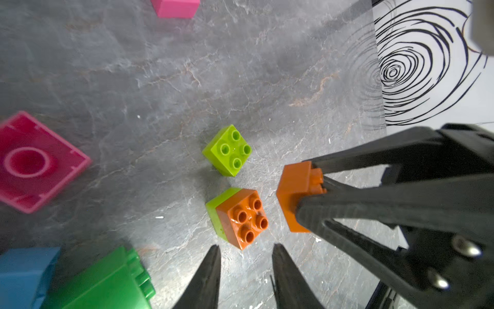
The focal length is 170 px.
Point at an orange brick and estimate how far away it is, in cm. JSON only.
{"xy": [240, 211], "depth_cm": 12.6}
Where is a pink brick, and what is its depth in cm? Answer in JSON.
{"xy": [168, 12], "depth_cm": 13.8}
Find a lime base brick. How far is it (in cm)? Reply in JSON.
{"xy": [229, 193], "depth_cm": 15.3}
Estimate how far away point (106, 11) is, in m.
0.119
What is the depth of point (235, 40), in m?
0.186
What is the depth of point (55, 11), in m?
0.104
